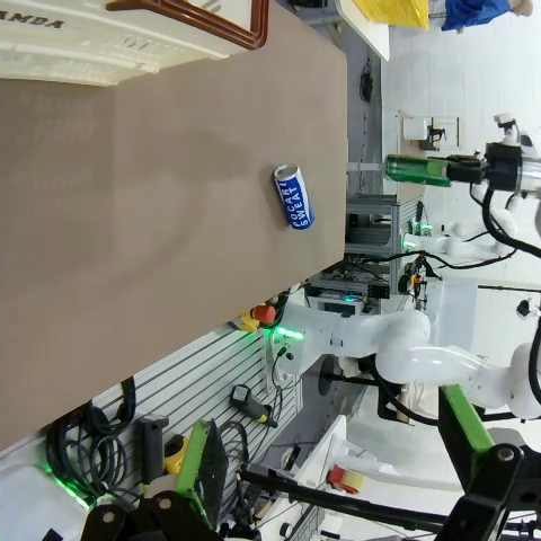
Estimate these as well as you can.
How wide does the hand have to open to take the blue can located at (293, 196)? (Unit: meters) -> Approx. 0.053 meters.
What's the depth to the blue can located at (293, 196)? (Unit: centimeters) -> Approx. 76.9 centimeters.
